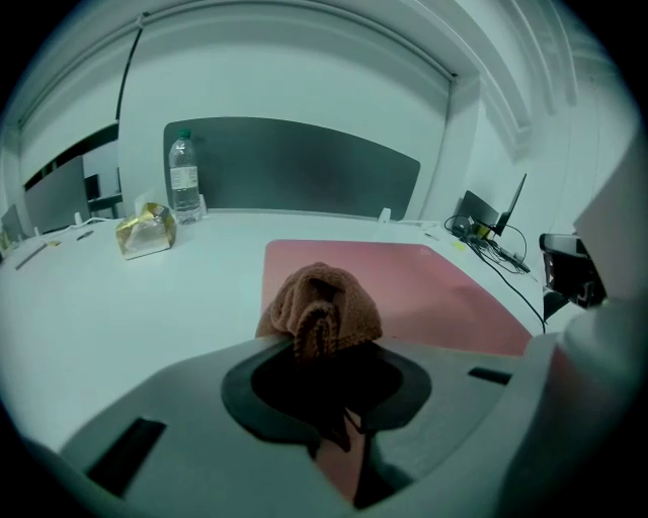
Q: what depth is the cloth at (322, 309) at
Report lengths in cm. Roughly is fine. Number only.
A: 8
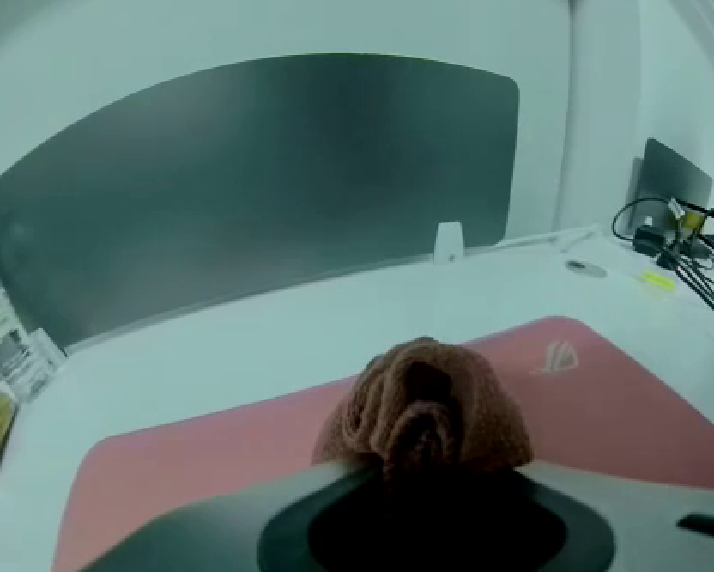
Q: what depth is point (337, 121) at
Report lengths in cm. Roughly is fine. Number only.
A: 26
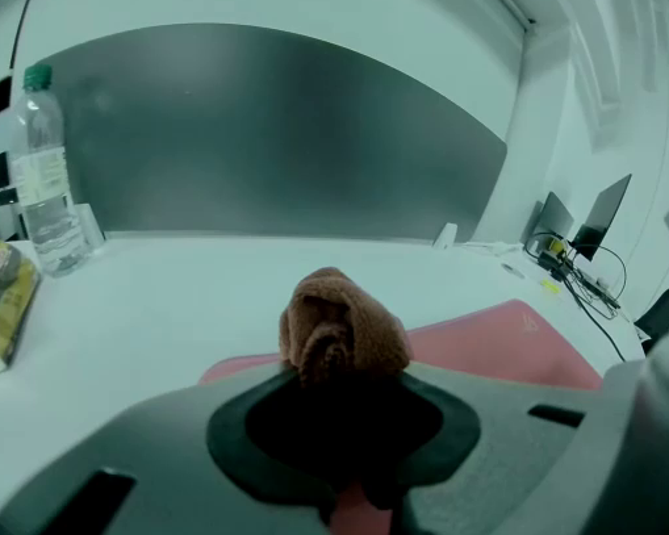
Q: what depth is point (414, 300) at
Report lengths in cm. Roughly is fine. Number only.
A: 21
